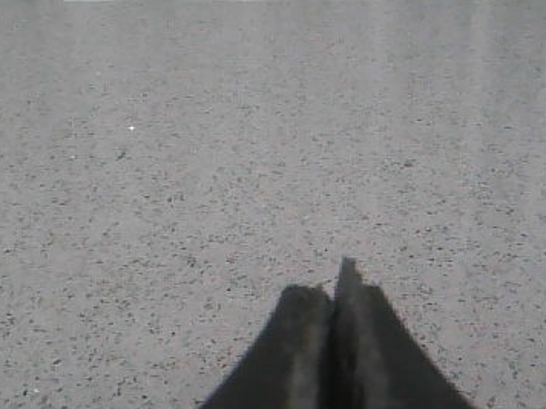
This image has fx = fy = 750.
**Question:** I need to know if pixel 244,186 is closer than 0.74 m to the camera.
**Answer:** Yes

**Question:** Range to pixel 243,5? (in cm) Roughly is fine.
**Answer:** 74 cm

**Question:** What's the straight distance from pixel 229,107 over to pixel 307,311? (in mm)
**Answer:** 441 mm

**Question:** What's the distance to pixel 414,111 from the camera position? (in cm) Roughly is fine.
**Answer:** 53 cm

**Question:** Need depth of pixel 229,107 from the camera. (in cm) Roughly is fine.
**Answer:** 54 cm

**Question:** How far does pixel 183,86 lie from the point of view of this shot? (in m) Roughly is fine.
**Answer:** 0.57 m

